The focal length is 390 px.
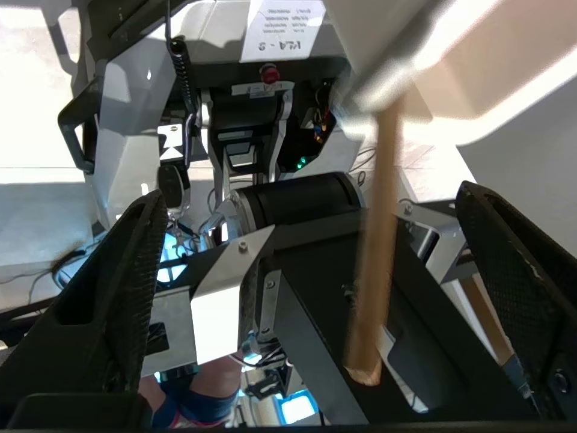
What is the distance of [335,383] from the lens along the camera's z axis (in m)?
0.358

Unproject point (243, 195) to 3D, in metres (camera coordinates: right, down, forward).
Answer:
(-0.061, -0.028, 0.515)

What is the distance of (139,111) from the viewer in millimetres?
544

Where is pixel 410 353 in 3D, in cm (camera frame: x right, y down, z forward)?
(12.7, 14.4, 41.3)

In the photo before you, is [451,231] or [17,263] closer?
[451,231]

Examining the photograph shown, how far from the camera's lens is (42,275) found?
1.432 m

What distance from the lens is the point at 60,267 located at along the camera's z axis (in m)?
1.403

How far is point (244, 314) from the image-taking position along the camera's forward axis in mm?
450

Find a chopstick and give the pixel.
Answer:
[374,264]

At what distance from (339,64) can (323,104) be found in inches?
5.45

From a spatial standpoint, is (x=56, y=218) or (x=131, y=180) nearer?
(x=131, y=180)

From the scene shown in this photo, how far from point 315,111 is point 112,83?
38.0 cm

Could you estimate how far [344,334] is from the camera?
37.0 cm

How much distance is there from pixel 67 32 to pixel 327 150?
0.511 meters

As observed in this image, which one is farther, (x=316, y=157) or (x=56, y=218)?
(x=56, y=218)

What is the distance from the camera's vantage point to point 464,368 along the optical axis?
14.06 inches

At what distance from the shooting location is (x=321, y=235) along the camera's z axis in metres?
0.454

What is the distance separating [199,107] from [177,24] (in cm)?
20.3
